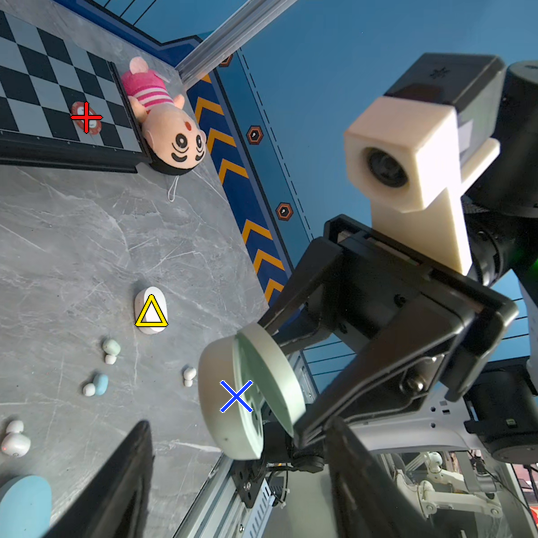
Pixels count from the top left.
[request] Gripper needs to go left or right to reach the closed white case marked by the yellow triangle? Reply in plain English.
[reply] In the photo, the closed white case marked by the yellow triangle is found to the left of the gripper.
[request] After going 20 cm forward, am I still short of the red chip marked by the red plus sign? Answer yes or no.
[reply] yes
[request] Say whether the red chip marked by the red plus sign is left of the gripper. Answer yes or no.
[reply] yes
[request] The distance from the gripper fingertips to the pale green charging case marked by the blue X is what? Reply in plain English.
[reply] The straight-line distance between the gripper tips and the pale green charging case marked by the blue X is 2.0 cm.
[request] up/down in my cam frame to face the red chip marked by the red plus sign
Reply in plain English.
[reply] To aim directly at the red chip marked by the red plus sign, the end effector must shift, in its own camera frame, up.
